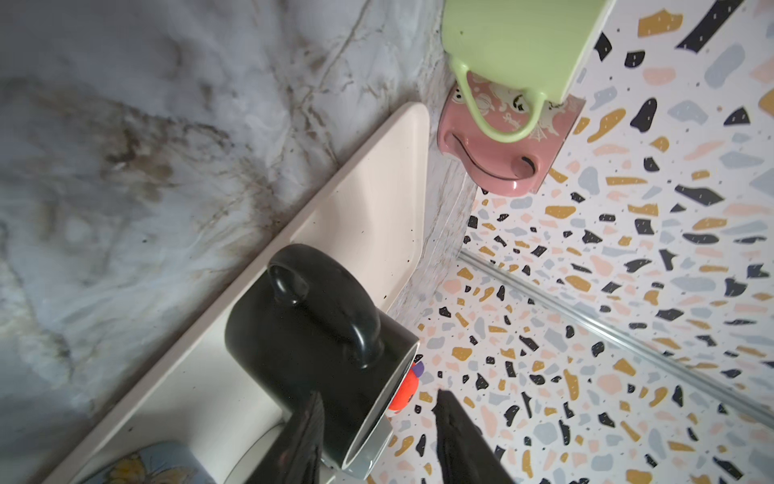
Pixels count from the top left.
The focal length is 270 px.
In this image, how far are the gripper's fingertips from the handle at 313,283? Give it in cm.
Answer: 5.6
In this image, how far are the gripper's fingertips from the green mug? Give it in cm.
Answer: 22.1
